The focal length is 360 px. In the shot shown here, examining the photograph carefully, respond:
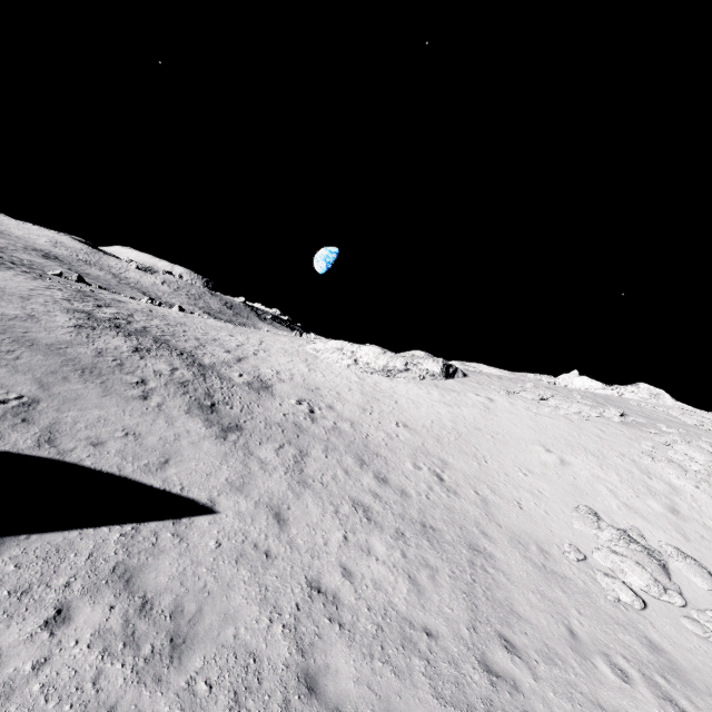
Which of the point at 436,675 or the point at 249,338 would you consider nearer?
the point at 436,675

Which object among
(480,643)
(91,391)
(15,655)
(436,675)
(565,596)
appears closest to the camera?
(15,655)

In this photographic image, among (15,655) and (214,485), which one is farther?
(214,485)

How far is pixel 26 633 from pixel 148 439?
22.0 ft

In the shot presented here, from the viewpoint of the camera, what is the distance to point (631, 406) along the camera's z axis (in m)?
31.5

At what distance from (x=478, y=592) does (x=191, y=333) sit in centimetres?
2947

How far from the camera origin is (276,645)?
6.72 m

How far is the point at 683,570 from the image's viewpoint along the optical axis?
12.8 meters

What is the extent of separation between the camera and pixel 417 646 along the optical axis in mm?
7684

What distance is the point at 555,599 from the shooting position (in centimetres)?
1037

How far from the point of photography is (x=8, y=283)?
24953 millimetres

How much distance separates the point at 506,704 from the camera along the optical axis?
6992mm

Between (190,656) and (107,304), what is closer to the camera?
(190,656)

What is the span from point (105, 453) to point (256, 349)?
22.2 metres

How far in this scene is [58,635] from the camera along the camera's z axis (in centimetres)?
564

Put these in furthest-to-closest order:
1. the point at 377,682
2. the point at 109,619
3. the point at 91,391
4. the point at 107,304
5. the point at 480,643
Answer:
the point at 107,304, the point at 91,391, the point at 480,643, the point at 377,682, the point at 109,619

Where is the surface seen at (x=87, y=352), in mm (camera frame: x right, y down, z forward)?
(-12688, -184, 16812)

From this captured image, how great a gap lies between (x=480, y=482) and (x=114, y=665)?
1431 cm

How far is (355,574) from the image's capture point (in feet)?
30.2

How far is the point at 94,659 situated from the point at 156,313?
38587 millimetres

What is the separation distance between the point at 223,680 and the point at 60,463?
278 inches

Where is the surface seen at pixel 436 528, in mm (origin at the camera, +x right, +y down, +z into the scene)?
(2765, 5930, 12203)

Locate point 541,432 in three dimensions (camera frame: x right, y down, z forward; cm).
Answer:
(1196, 492, 2298)
